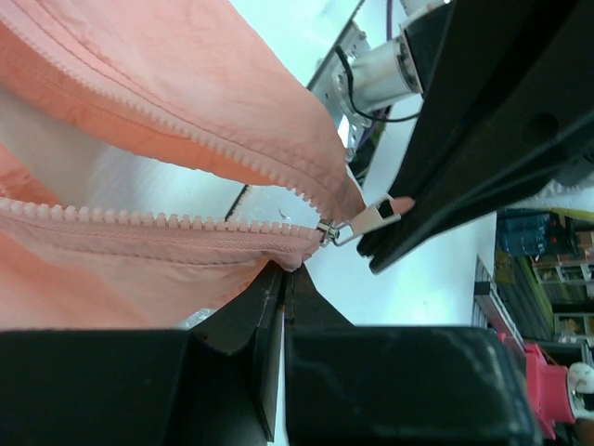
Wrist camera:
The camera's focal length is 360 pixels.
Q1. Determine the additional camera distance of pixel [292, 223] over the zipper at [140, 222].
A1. Pixel [292, 223] is farther by 0.217 meters.

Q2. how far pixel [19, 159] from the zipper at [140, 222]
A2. Close to 0.122 meters.

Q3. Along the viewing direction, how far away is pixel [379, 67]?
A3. Estimated at 0.393 meters.

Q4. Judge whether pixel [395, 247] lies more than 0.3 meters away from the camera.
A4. No

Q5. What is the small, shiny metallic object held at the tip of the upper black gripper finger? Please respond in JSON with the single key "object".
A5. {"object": "zipper pull"}

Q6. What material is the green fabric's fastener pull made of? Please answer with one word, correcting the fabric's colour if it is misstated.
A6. Peach

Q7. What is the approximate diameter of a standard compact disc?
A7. A standard compact disc is approximately 12 centimetres in diameter.

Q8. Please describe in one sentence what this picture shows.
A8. A black robotic gripper holds the pull of an open zipper on peach-coloured fabric above a white surface, with assorted equipment in the background.

